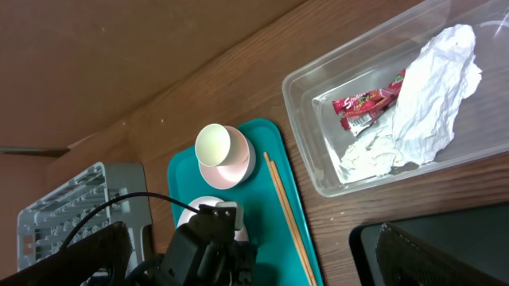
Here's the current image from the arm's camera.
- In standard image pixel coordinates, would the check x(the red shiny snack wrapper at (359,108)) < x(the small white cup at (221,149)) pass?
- No
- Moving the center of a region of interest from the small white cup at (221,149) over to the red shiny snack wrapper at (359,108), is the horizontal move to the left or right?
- Right
